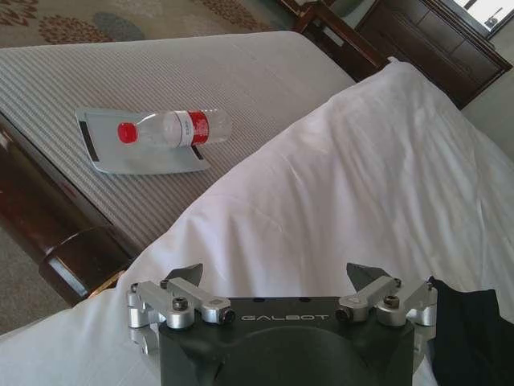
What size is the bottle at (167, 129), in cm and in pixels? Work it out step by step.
Actual size ≈ 20.9 cm
Opposite edges: (118, 131), (231, 127)
Size in the image = √((231 - 118)² + (131 - 127)²) = 113 px
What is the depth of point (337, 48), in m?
2.869
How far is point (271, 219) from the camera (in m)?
0.316
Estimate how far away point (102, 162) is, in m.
0.468
